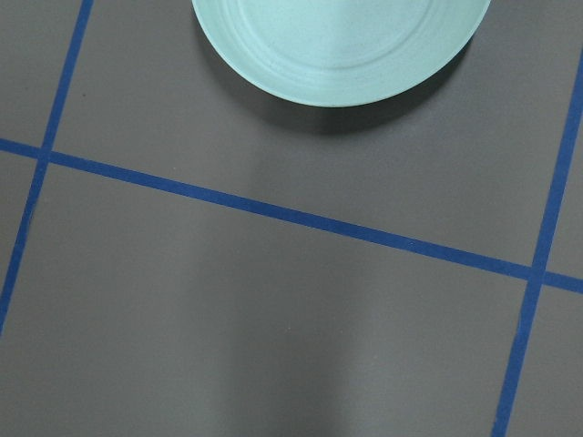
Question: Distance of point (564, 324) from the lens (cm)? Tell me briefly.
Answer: That's 30.7 centimeters.

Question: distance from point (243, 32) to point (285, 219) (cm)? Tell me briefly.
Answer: They're about 15.3 centimeters apart.

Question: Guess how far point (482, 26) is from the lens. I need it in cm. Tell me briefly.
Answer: Approximately 32.3 centimeters.

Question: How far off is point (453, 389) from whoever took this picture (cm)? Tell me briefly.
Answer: About 31.4 centimeters from the camera.

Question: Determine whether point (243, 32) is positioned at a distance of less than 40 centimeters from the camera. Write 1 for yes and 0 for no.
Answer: 1

